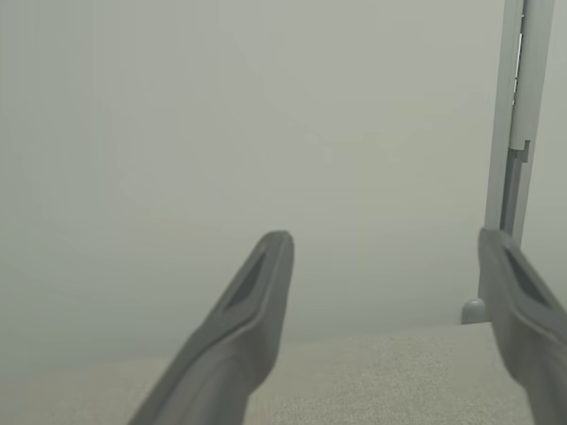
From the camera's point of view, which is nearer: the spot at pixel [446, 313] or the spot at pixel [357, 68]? spot at pixel [357, 68]
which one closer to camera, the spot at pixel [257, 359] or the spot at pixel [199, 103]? spot at pixel [257, 359]
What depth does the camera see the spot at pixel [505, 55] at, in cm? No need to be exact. 62
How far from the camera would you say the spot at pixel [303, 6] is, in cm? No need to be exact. 60
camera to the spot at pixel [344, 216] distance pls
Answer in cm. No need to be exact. 68
